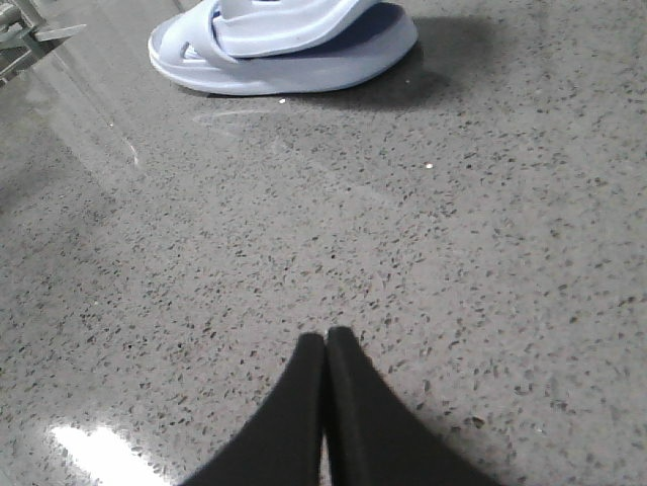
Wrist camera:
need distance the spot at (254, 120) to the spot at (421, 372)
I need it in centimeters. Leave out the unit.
23.0

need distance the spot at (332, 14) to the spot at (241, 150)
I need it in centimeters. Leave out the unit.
10.1

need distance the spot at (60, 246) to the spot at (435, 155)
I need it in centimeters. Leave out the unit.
24.4

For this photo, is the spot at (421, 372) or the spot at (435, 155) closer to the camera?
spot at (421, 372)

